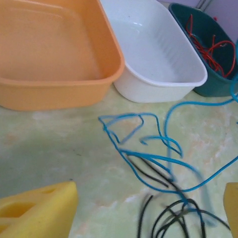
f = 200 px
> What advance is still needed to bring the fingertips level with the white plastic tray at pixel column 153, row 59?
Around 33.8 cm to go.
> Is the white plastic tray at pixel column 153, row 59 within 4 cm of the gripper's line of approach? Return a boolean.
True
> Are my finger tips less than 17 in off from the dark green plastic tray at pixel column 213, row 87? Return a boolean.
True
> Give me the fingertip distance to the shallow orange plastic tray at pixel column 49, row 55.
The fingertips are 27.1 cm from the shallow orange plastic tray at pixel column 49, row 55.
